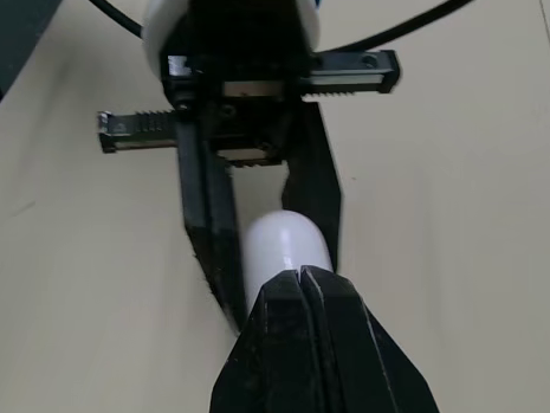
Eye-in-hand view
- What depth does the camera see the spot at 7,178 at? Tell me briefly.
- The depth is 0.261m.
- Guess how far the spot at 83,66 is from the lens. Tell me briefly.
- The depth is 0.308m.
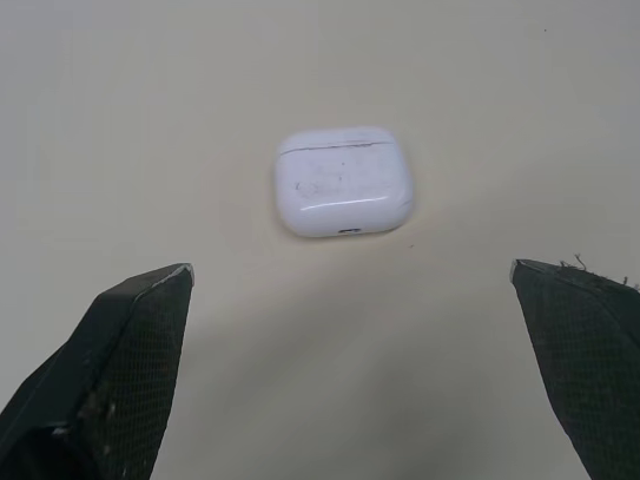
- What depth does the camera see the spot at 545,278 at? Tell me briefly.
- The depth is 0.088m.
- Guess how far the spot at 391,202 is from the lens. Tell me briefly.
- The depth is 0.161m.
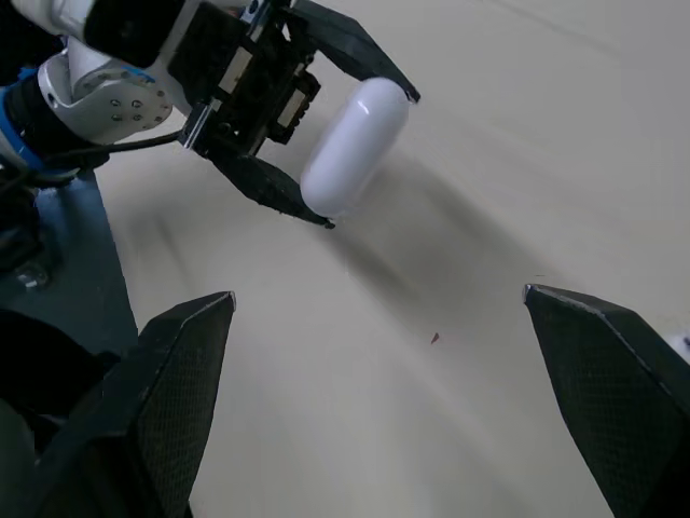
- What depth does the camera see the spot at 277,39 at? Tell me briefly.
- The depth is 0.191m.
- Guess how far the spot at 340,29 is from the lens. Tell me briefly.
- The depth is 0.168m.
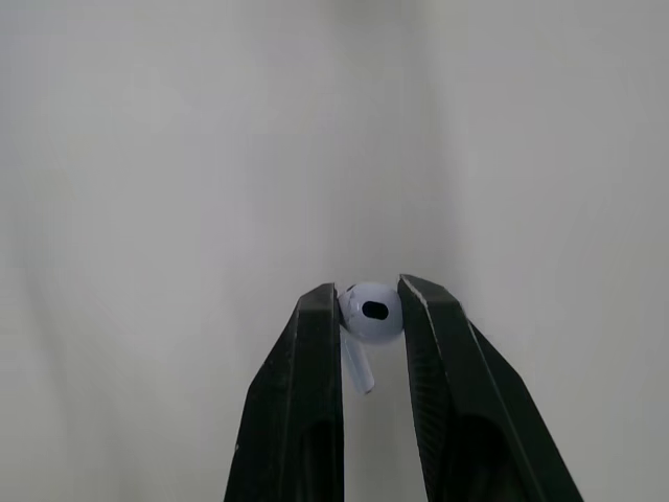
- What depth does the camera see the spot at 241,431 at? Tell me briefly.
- The depth is 0.061m.
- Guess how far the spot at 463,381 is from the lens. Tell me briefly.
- The depth is 0.064m.
